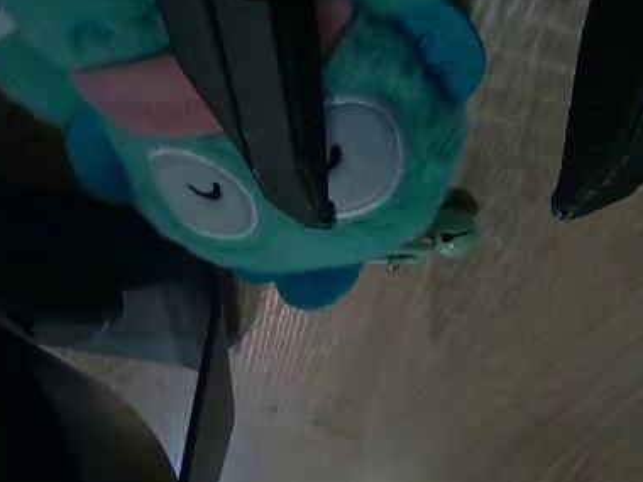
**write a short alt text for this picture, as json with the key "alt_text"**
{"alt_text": "a dim view past dark gripper fingers of a teal plush toy lying on a wood-grain surface"}

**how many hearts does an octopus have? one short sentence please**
an octopus has three hearts.

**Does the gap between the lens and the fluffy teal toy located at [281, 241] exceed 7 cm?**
Yes.

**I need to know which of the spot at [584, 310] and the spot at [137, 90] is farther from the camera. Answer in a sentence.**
Between the spot at [584, 310] and the spot at [137, 90], the more distant from the lens is the spot at [584, 310].

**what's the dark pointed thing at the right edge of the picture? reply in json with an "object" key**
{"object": "gripper finger"}

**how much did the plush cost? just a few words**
can't tell from the photo

